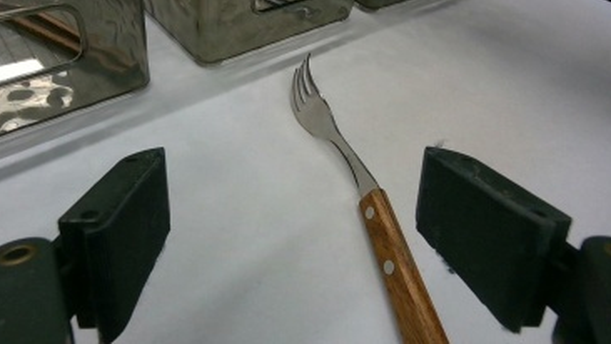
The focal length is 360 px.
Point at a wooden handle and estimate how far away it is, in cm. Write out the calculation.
Pixel: (409, 298)
Edge pixels: (383, 277), (414, 264)
Size in the image = √((414 - 383)² + (277 - 264)²) = 34 px
Actual size ≈ 1.4 cm
Depth = focal length · actual size / size in the image = 360 · 1.4 / 34 = 14.8 cm
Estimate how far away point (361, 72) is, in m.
0.261
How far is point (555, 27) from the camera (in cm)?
36.4
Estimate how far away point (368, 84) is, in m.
0.252
